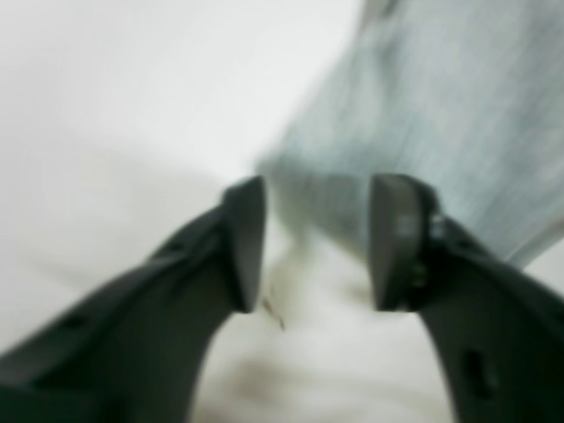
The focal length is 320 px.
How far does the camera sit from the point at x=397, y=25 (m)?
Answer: It's about 0.149 meters away.
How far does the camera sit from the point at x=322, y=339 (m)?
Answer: It's about 0.193 meters away.
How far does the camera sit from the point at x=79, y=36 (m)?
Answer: It's about 0.238 meters away.
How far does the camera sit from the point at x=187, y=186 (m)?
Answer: It's about 0.217 meters away.
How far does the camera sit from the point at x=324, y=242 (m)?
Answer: It's about 0.184 meters away.
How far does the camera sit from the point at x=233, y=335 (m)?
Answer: It's about 0.218 meters away.
